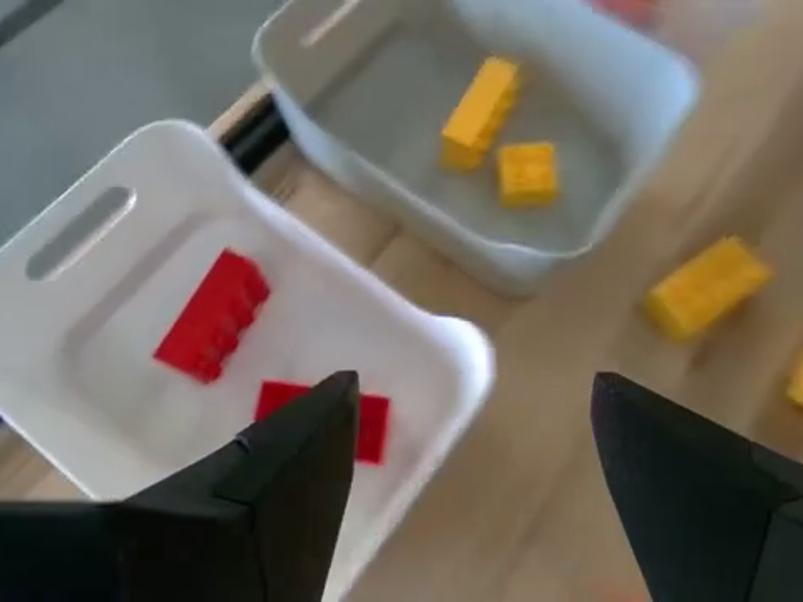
Operator: Would the yellow brick at [723, 275] have to move leftward in the picture to reach its centre?
A: no
B: yes
Robot: B
Operator: If a divider is placed between the yellow brick at [723, 275] and the red block at [199, 343], on which side of it in the image does the red block at [199, 343] end up, right or left?
A: left
B: right
Robot: A
Operator: In a left-right flipped copy of this picture, which side would the red block at [199, 343] be on relative to the yellow block at [477, 117], left or right?
A: left
B: right
Robot: B
Operator: Which side of the photo, top or bottom, should a crop start from so that the yellow block at [477, 117] disappears before the red block at [199, 343]?
A: bottom
B: top
Robot: B
